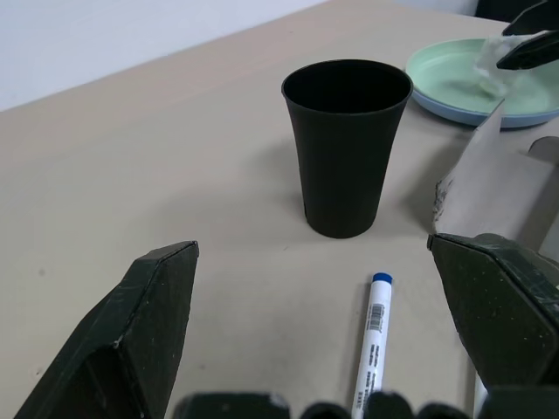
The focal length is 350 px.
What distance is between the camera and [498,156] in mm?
309

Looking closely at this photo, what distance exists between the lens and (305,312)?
22.0cm

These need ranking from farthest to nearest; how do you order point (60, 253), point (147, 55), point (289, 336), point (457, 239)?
point (147, 55)
point (60, 253)
point (289, 336)
point (457, 239)

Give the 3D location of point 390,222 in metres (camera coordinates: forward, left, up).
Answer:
(0.269, -0.087, -0.008)

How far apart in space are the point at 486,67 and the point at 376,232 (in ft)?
0.890

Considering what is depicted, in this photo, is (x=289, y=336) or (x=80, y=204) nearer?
(x=289, y=336)

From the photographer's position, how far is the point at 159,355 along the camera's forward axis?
0.227 feet

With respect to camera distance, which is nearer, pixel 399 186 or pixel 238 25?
pixel 399 186

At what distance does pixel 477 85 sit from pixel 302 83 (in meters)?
0.288

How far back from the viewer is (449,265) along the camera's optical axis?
0.092 metres

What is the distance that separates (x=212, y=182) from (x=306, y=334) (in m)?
0.167

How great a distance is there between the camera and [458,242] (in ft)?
0.291

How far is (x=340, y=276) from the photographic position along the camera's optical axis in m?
0.237

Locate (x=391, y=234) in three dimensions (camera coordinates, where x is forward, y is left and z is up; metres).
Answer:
(0.260, -0.085, -0.017)

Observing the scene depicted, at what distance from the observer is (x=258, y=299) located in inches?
8.99

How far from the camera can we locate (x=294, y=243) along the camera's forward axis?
261mm

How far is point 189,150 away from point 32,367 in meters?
0.226

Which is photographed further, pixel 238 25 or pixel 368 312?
pixel 238 25

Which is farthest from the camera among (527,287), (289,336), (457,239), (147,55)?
(147,55)

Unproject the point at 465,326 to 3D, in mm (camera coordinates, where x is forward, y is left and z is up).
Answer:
(83, -45, -28)

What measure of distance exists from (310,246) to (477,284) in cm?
18.2

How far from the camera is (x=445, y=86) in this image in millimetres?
414

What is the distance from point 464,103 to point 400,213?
0.202m
